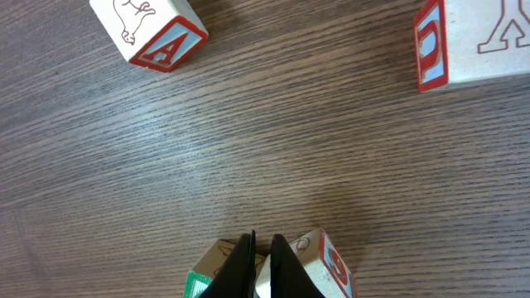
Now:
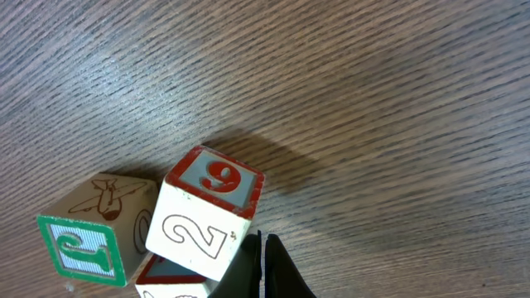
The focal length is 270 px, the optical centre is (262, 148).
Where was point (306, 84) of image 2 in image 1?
[424, 221]
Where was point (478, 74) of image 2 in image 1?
out of view
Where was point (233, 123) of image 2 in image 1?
[355, 233]
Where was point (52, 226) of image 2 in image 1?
[198, 283]
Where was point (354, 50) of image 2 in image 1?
[468, 207]
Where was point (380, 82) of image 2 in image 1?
[485, 235]
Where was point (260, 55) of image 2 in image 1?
[394, 191]
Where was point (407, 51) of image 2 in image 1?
[512, 220]
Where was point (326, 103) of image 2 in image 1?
[437, 239]
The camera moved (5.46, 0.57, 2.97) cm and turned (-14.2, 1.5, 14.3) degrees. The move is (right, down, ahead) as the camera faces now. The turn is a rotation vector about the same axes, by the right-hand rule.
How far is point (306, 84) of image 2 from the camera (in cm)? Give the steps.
In image 1: (424, 221)
Lens distortion: small
Corrected for the turn = (424, 221) rotated by (14.2, -1.5, -14.3) degrees = (416, 113)
Disparity in x = 416 − 306 = 110 px
Pixels from centre = 416 − 262 = 154 px
Depth = (focal length × move right − pixels from centre × move ahead) ÷ disparity = (270 × 5.46 − 154 × 2.97) ÷ 110 = (1474.2 − 457.38) ÷ 110 = 1016.82 ÷ 110 = 9.2 cm
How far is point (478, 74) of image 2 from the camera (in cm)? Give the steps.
In image 1: out of view, so can't triangulate
Estimated depth ≈ 8.1 cm
